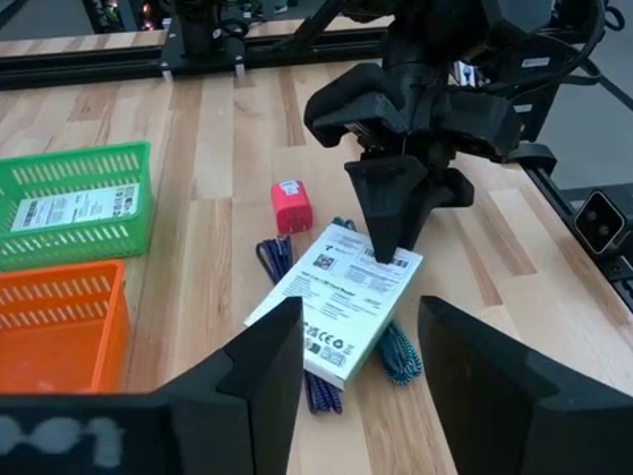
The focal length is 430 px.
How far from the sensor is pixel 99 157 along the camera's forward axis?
423 mm

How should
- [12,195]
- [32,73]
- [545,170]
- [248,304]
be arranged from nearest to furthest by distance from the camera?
[248,304], [12,195], [545,170], [32,73]

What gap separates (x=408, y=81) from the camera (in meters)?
0.308

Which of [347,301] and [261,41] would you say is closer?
[347,301]

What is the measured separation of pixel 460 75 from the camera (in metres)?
0.605

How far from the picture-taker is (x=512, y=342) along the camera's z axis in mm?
77

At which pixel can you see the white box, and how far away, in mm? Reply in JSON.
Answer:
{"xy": [347, 302], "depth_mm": 300}

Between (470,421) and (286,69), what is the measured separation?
2.145ft

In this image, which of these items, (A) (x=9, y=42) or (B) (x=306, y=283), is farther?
(A) (x=9, y=42)

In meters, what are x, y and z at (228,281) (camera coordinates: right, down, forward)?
(-0.076, 0.039, 0.374)

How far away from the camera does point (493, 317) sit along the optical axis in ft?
1.117

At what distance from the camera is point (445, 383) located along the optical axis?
0.087 meters

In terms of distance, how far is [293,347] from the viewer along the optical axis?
85 mm

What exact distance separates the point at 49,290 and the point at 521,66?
0.745 metres

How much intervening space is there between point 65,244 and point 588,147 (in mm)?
2340

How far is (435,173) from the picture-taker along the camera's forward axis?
340 millimetres

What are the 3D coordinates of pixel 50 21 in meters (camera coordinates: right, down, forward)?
(-1.782, -1.448, 2.899)

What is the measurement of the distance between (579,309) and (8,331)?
0.458 m
